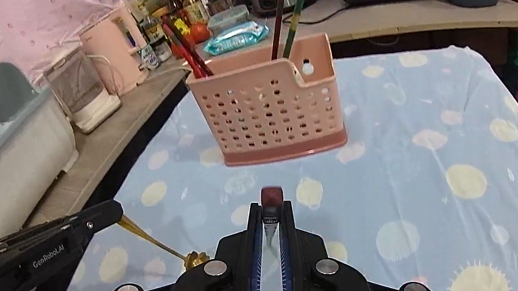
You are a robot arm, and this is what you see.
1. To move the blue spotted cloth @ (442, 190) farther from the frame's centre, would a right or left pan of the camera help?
Left
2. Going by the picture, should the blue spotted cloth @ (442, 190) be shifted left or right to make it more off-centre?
Right
